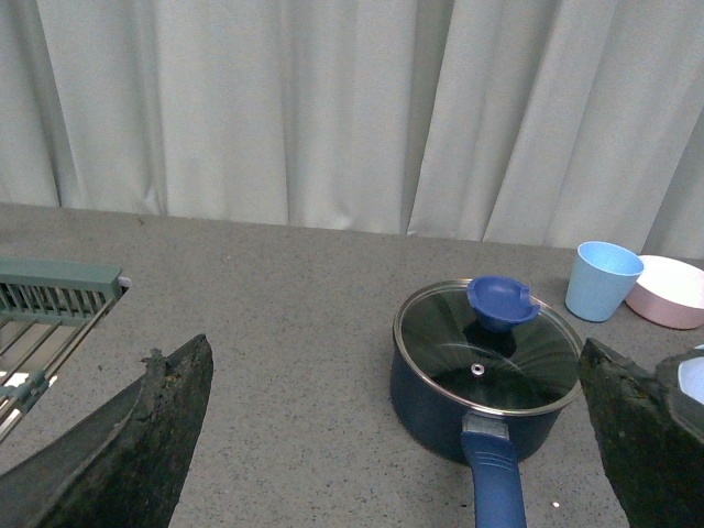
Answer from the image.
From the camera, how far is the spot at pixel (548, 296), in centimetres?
Around 61.0 centimetres
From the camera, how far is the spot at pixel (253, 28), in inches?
Around 22.3 inches
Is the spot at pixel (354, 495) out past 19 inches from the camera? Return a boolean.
False
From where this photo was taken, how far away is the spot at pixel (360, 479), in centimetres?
Around 36.5 centimetres
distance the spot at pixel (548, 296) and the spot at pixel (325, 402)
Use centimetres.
Around 36.3 centimetres
